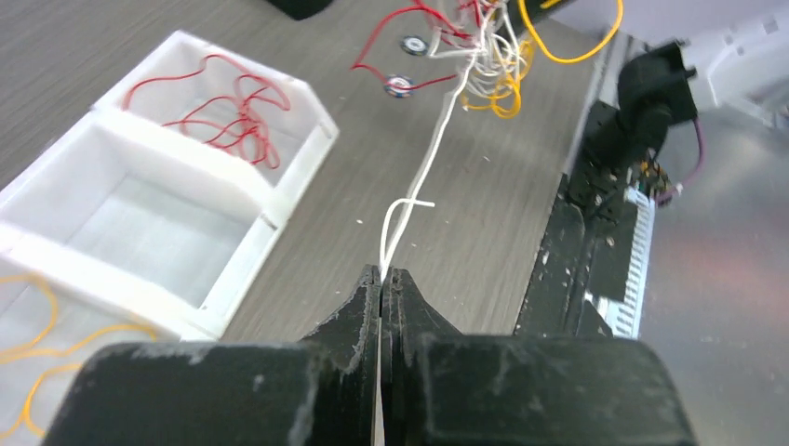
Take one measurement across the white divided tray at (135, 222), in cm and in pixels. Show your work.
Actual size ≈ 15.0 cm
Edge pixels: (101, 307), (173, 132)
Apparent size = √((173 - 101)² + (307 - 132)²) = 189 px
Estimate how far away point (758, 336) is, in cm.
45.5
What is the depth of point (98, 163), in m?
0.350
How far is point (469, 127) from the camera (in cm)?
52.0
